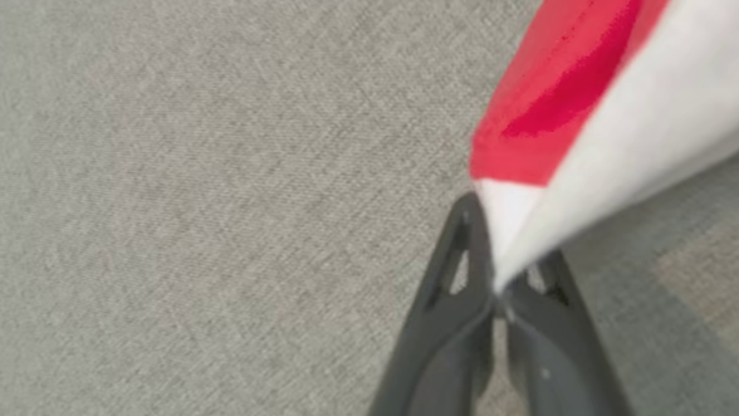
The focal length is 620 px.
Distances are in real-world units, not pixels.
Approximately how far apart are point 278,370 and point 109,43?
12.5 centimetres

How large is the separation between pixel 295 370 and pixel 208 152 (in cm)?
6.5

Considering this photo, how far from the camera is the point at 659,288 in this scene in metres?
0.108

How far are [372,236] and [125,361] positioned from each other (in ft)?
0.298

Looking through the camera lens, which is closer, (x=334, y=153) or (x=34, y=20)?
(x=334, y=153)

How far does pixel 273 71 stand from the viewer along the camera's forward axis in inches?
6.66

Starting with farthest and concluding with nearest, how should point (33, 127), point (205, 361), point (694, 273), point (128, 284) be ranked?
point (33, 127) > point (128, 284) > point (205, 361) > point (694, 273)

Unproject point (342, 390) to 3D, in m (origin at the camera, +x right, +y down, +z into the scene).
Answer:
(-0.005, 0.041, 0.148)

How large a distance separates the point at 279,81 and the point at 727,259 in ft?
0.383

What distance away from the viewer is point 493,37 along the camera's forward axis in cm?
13.0

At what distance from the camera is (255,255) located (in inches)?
6.55

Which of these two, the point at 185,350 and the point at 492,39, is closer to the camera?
the point at 492,39

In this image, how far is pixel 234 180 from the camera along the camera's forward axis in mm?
173

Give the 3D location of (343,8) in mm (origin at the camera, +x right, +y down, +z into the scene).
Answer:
(-6, -50, 157)

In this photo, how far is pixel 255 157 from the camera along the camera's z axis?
17.0 centimetres

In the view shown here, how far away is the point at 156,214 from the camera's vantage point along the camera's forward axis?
0.192 meters

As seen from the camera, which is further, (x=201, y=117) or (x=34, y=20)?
(x=34, y=20)

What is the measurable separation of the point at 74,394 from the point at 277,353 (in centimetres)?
8.2

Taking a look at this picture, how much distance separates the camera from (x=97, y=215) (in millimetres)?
210

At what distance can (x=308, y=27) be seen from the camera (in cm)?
16.3

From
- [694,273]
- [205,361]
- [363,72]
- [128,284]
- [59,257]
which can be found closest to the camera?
[694,273]

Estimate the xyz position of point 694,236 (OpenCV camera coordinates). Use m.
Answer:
(0.059, 0.006, 0.104)

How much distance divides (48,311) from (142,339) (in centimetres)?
4.9
